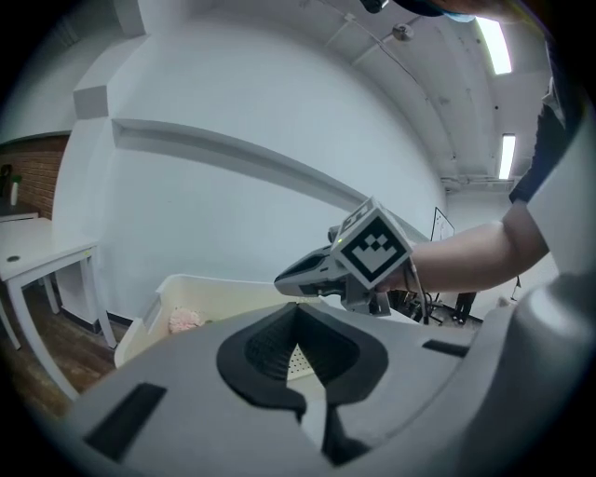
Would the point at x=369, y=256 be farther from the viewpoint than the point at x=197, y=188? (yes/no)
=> no
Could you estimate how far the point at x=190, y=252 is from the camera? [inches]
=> 30.3
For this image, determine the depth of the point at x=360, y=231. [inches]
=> 5.1
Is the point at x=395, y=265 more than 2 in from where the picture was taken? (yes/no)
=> yes
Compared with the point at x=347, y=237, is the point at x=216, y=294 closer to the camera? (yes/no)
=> no
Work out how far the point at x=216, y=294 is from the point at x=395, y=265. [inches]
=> 14.2
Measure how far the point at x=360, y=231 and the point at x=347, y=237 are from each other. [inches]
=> 0.5
